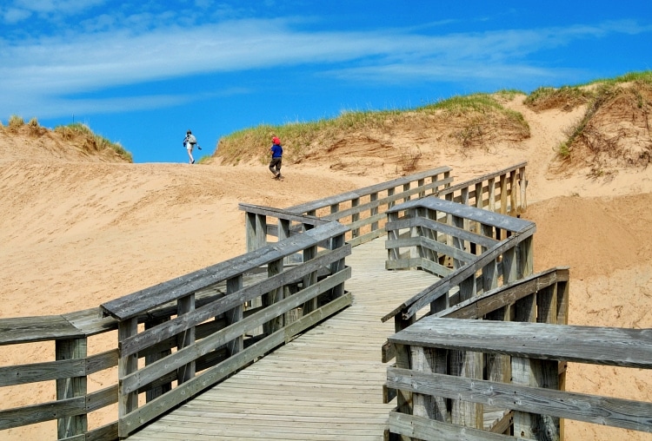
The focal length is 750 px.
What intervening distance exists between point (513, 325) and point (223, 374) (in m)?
3.92

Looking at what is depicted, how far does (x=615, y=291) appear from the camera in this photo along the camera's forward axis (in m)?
19.8

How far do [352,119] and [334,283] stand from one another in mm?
23303

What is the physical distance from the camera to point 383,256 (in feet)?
49.5

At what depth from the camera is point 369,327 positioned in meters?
9.70

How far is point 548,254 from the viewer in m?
20.7

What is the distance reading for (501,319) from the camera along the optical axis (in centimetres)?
705

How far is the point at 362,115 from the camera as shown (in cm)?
3328

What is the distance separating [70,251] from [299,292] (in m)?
12.4

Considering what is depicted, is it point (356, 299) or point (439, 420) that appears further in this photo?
point (356, 299)

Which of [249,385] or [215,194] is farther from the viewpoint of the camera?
[215,194]

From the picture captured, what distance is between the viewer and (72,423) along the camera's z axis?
6.40 m

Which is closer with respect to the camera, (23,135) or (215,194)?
(215,194)

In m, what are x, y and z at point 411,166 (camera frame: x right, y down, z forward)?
(3.44, -2.18, 30.22)

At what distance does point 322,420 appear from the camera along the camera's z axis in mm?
6715

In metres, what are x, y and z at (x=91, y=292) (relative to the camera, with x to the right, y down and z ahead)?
(-5.22, 1.62, 16.75)

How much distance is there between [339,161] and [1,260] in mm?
14335

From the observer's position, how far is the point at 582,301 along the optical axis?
1970 cm

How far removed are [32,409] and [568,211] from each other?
1894 centimetres

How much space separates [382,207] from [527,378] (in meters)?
20.4

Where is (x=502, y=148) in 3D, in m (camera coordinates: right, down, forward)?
(7.28, -2.95, 30.97)

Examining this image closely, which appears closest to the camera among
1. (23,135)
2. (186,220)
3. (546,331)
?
(546,331)

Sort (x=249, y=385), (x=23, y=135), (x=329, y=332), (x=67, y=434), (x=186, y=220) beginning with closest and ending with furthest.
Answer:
(x=67, y=434) < (x=249, y=385) < (x=329, y=332) < (x=186, y=220) < (x=23, y=135)
